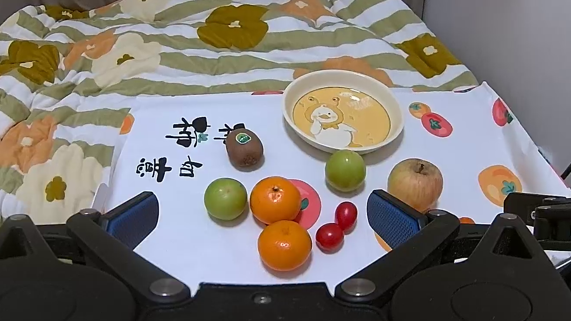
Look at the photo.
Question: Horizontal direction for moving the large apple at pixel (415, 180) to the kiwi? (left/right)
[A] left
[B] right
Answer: A

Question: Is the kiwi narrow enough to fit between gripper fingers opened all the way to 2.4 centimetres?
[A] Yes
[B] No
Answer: B

